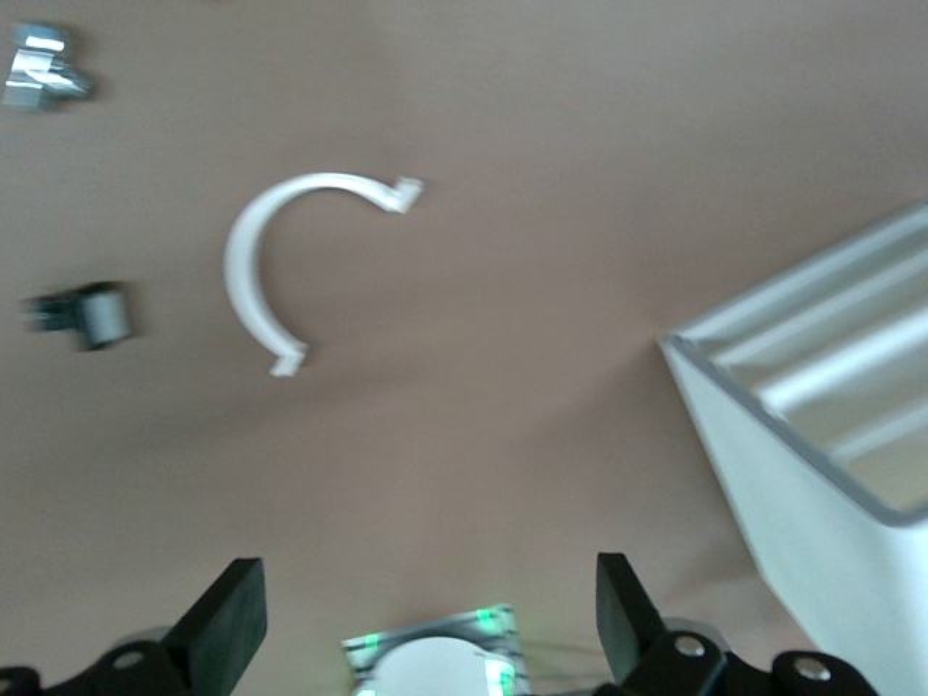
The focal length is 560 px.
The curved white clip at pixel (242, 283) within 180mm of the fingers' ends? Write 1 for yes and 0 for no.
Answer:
0
